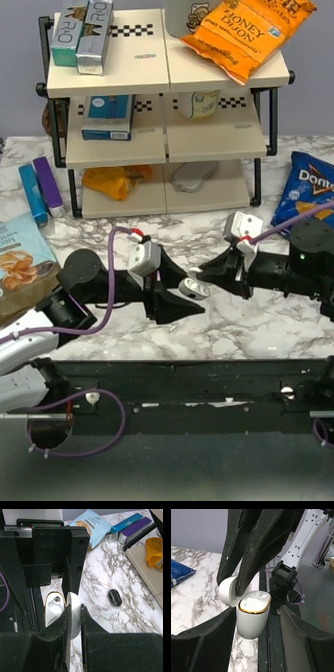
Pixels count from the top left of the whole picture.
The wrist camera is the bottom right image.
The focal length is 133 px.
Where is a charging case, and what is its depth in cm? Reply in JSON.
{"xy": [253, 619], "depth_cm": 9.4}
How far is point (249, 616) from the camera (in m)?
0.093
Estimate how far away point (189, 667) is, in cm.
6.1
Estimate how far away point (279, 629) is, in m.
0.441
